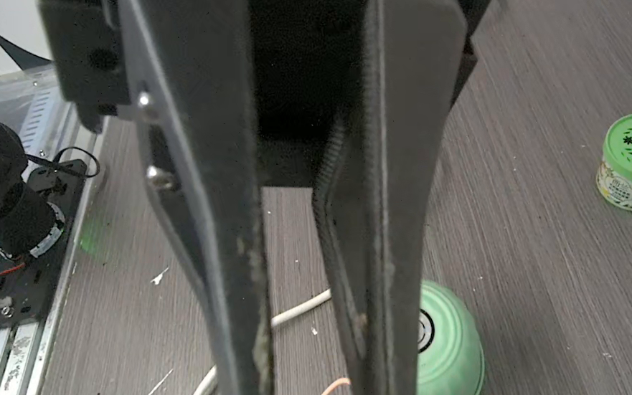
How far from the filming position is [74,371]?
1.538 feet

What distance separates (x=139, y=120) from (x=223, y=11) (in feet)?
0.079

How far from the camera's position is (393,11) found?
94 mm

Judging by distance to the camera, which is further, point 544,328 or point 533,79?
point 533,79

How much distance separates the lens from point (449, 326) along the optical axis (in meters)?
0.281

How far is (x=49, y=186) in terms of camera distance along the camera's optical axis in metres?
0.592

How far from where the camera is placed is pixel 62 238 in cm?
56.1

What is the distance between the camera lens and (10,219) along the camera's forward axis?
518 mm

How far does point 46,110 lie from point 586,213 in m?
0.694

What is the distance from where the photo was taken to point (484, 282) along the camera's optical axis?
16.05 inches

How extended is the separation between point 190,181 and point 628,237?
0.432 meters

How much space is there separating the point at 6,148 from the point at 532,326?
19.76 inches

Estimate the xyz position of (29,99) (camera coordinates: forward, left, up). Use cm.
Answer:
(74.5, 40.2, 12.9)

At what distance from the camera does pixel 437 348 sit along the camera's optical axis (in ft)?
0.907

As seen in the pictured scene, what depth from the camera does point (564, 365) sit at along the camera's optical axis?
35.2 centimetres

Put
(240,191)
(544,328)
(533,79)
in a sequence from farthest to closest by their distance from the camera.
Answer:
(533,79)
(544,328)
(240,191)

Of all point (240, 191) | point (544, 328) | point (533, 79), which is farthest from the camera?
point (533, 79)

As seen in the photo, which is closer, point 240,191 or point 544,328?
point 240,191

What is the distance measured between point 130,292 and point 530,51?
51.0 centimetres

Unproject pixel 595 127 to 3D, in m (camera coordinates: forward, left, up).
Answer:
(0.470, -0.290, 0.068)

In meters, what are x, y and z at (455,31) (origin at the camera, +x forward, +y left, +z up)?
(0.097, -0.029, 0.032)

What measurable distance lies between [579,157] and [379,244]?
1.473ft

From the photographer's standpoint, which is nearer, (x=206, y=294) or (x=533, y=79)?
(x=206, y=294)
